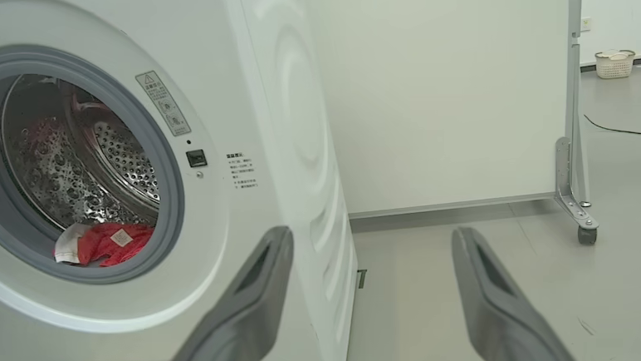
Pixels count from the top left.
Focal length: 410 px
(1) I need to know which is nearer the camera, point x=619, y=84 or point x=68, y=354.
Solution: point x=68, y=354
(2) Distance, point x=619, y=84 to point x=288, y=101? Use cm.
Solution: 283.6
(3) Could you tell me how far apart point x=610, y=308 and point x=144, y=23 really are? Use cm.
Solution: 92.1
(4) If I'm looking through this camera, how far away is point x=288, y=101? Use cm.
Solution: 63.7
